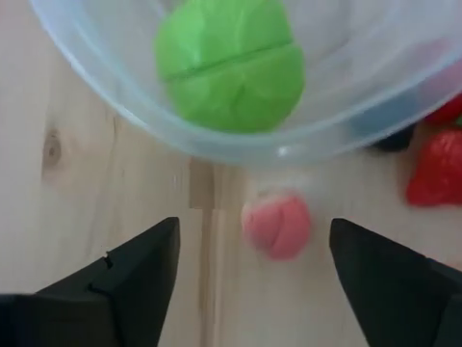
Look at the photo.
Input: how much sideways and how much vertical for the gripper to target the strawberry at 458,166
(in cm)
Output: 6.8 right and 2.3 up
